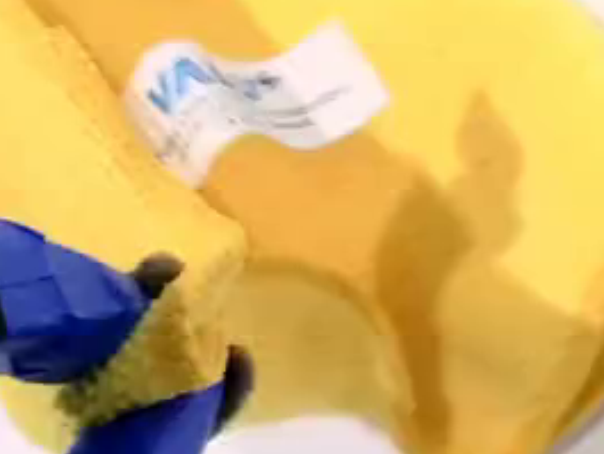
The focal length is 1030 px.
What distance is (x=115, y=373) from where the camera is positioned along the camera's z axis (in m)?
0.122

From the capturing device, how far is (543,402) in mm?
177

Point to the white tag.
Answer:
[247, 99]

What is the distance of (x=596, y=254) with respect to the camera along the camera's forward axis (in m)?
0.165

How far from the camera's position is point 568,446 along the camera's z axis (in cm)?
19.1

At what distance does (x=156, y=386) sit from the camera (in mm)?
123
